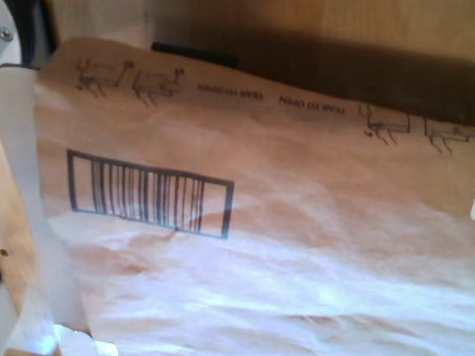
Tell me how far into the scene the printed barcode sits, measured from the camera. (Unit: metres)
Around 0.259 meters.
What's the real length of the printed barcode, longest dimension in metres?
Around 0.073 meters.
